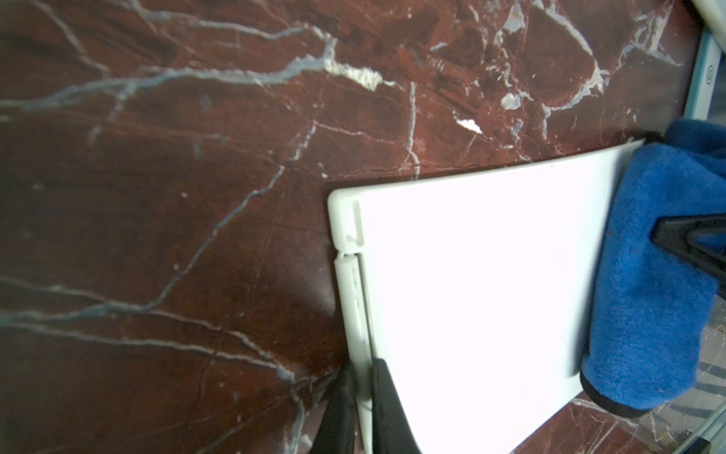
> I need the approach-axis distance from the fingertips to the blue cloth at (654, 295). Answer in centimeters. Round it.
5 cm along the approach axis.
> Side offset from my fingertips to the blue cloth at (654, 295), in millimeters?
Probably 172 mm to the right.
